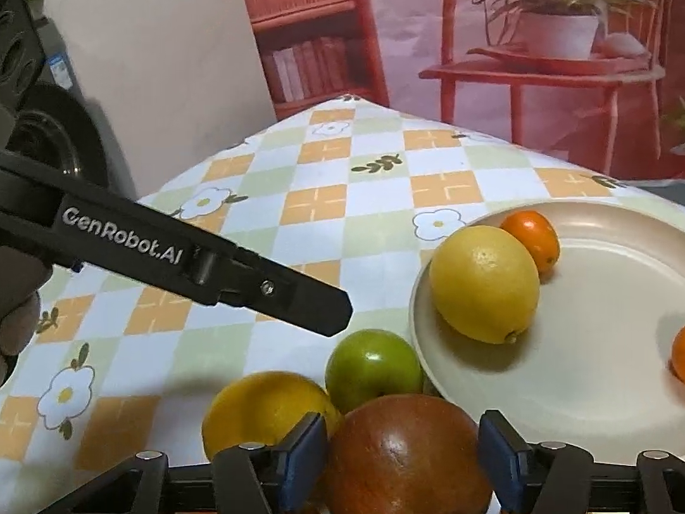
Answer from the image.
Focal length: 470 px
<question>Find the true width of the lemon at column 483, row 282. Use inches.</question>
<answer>2.2 inches</answer>
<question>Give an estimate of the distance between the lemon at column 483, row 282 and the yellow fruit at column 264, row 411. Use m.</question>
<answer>0.115 metres</answer>
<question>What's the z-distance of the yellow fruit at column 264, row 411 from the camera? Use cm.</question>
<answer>17.8 centimetres</answer>
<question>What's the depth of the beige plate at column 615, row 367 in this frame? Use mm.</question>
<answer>228 millimetres</answer>
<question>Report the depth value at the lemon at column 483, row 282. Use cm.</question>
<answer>22.1 centimetres</answer>
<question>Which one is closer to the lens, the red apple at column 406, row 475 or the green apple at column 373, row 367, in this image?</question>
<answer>The red apple</answer>
